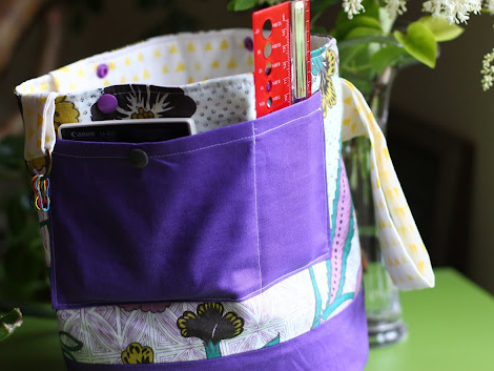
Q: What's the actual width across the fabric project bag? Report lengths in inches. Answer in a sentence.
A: I'd say 10.1 inches.
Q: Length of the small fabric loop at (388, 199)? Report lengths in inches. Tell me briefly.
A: Best guess, 6.7 inches.
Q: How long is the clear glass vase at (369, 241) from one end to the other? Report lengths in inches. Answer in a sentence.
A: My estimate is 9.2 inches.
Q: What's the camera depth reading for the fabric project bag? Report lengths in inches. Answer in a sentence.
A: It's about 30.6 inches away.
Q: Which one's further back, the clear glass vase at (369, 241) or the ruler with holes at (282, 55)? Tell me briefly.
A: Looks like the clear glass vase.
